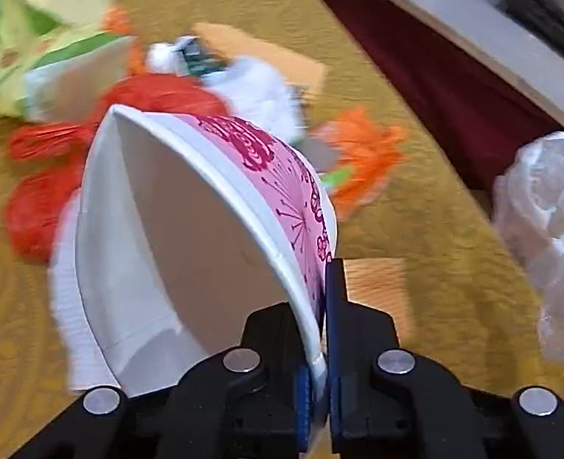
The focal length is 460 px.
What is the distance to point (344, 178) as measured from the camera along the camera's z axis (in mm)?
270

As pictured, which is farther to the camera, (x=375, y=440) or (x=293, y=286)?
(x=293, y=286)

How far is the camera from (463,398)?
0.070 meters

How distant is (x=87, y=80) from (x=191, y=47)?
0.491 feet

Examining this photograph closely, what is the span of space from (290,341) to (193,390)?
24mm

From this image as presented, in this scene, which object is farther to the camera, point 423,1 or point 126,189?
point 423,1

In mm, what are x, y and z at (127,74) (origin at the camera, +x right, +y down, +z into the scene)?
(-99, -93, 262)

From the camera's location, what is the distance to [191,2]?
45.9 centimetres

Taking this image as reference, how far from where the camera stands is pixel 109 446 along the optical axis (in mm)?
65

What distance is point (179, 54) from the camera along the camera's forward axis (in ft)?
1.128

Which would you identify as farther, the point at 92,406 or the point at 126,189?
the point at 126,189

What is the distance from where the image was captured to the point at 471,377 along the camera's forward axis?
28.0 cm

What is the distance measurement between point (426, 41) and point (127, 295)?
2.198ft

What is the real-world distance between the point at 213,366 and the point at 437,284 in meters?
0.268

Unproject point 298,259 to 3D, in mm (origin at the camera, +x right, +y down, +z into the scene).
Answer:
(3, 7, 99)

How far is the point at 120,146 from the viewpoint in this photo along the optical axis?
11.7 cm

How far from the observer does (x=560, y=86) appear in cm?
53.5

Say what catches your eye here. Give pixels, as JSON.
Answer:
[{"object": "pink paper cup", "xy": [201, 235]}]
